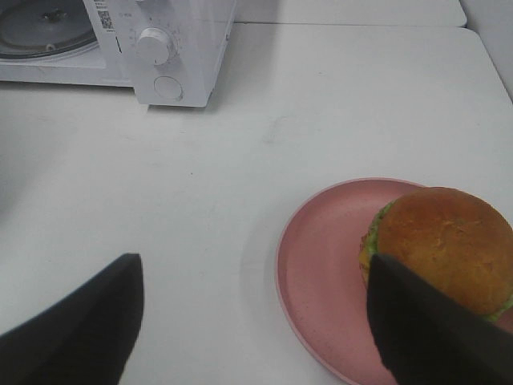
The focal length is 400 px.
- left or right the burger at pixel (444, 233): Right
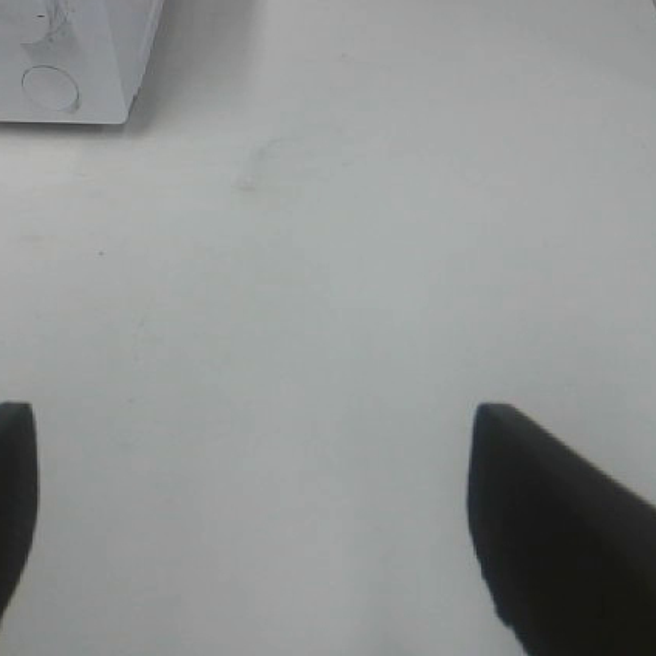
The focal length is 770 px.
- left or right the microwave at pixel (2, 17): Left
